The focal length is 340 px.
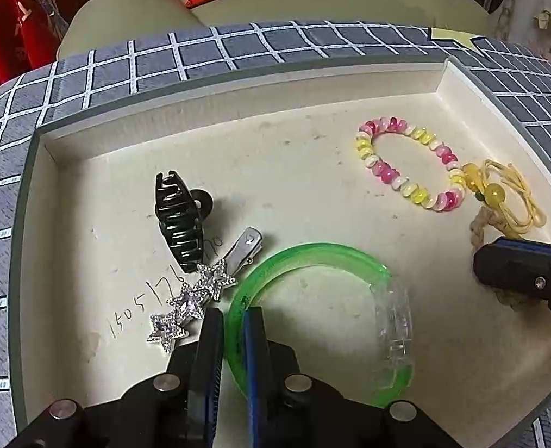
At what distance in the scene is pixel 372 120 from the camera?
0.645 ft

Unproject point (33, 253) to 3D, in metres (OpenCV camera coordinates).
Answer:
(-0.108, 0.013, 0.122)

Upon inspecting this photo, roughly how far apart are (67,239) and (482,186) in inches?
9.27

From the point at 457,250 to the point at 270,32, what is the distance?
9.89 inches

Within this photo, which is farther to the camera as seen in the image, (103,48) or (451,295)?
(103,48)

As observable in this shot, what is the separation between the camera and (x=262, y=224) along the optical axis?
6.23 inches

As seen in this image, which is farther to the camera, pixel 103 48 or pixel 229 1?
pixel 229 1

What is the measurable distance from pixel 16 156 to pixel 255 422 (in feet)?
0.750

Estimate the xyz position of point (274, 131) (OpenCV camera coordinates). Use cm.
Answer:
(0.0, -5.5, 19.5)

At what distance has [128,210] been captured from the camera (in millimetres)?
159

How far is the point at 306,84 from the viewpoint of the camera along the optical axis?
7.75 inches

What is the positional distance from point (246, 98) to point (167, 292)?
0.121m

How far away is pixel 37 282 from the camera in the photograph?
4.64 inches

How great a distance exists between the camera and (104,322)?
12.6 cm

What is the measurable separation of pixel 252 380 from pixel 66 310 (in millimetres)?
100

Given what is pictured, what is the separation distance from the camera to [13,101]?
0.215 metres

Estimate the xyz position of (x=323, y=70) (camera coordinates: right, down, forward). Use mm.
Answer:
(32, -95, 193)

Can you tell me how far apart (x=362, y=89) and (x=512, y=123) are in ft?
0.364

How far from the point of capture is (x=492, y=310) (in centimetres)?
13.9

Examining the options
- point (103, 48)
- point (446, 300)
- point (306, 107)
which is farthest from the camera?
point (103, 48)

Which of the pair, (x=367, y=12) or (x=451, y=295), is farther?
(x=367, y=12)

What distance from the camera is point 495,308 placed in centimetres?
14.0

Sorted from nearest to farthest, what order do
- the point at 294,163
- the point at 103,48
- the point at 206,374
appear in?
the point at 206,374, the point at 294,163, the point at 103,48
